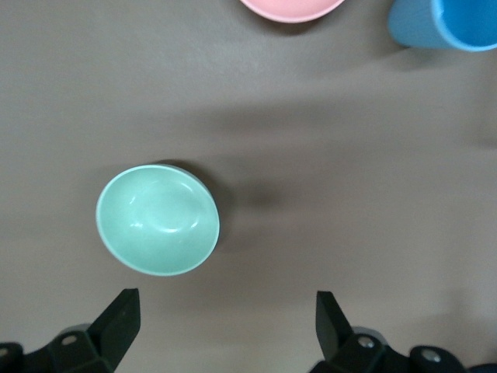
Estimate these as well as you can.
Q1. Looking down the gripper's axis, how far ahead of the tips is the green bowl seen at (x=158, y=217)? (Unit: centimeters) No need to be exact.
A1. approx. 22 centimeters

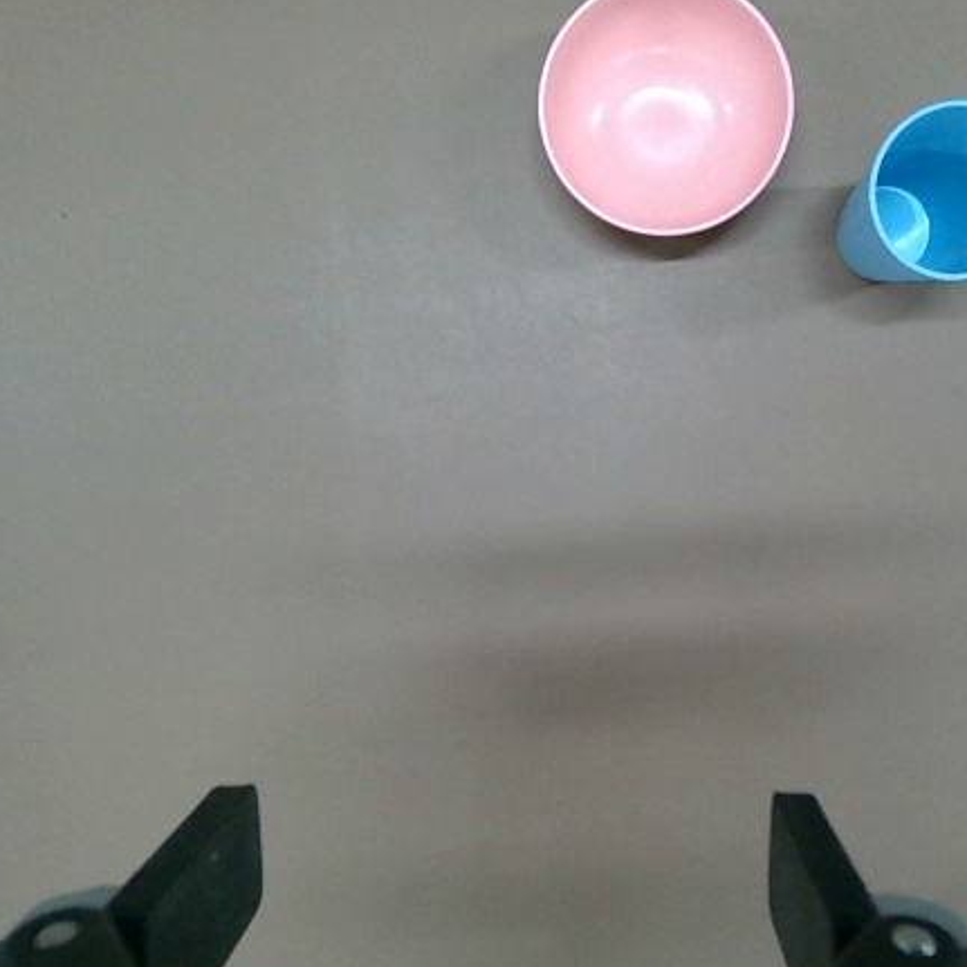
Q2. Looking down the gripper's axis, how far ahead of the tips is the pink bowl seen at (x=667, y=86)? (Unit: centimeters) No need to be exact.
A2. approx. 36 centimeters

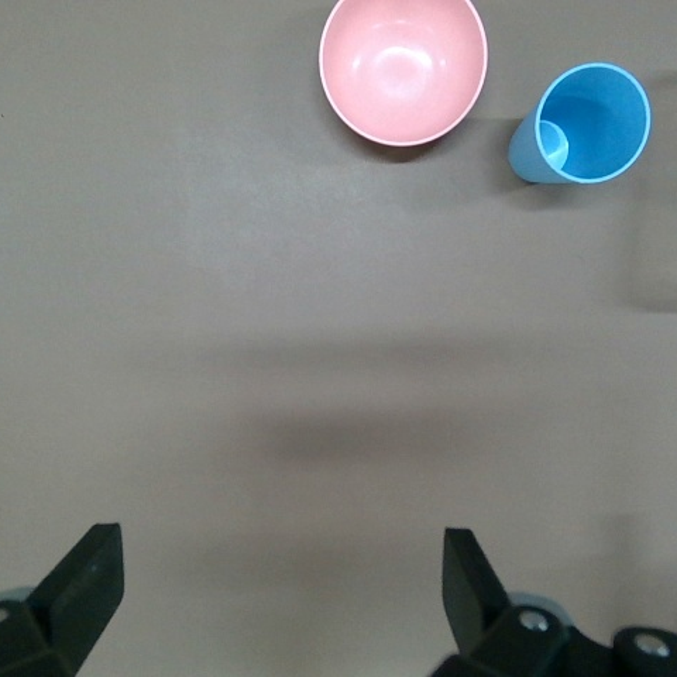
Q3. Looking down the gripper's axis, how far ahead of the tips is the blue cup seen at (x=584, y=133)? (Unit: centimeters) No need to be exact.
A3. approx. 32 centimeters

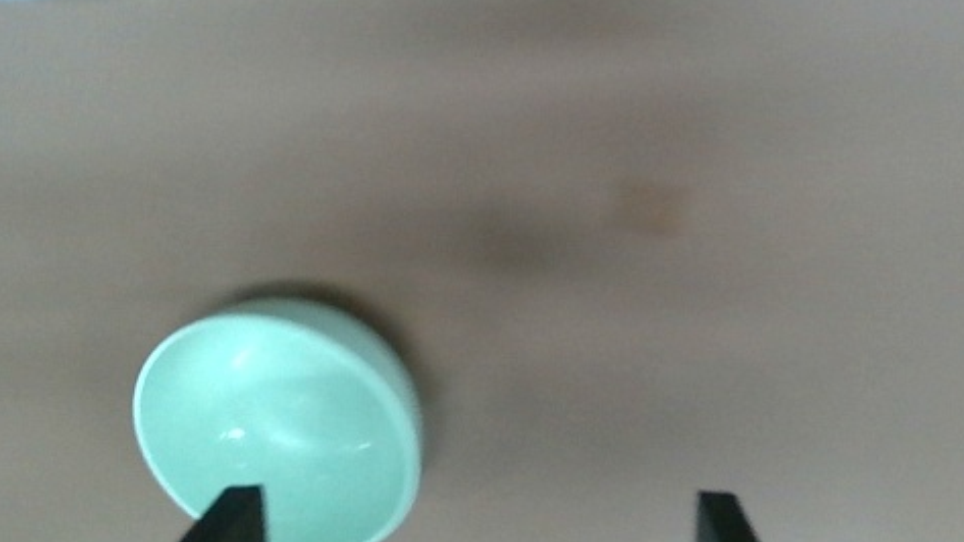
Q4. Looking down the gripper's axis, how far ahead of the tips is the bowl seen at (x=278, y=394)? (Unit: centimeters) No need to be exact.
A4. approx. 22 centimeters

